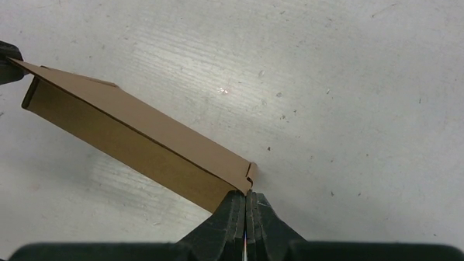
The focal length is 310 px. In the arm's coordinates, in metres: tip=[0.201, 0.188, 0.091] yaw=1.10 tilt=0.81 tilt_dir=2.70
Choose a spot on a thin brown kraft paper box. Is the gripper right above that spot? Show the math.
Thin brown kraft paper box: at (88, 107)
Where the gripper would land: (245, 166)
Offset right in the image ≈ -0.081 m
Offset up in the image ≈ 0.037 m
Image right, in the arm's axes = (cos(yaw), sin(yaw)) = (cos(1.10), sin(1.10)) = (0.454, 0.891)
Image up, in the arm's axes = (-sin(yaw), cos(yaw)) = (-0.891, 0.454)
Move = offset right × image right + offset up × image up = -0.081 × (0.454, 0.891) + 0.037 × (-0.891, 0.454) = (-0.070, -0.055) m
New position = tip + move = (0.201, 0.188) + (-0.070, -0.055) = (0.131, 0.133) m
Distance to move = √((-0.070)² + (-0.055)²) = 0.089 m
Lined up (within 0.02 m)? 0.089 ≥ 0.02, so no
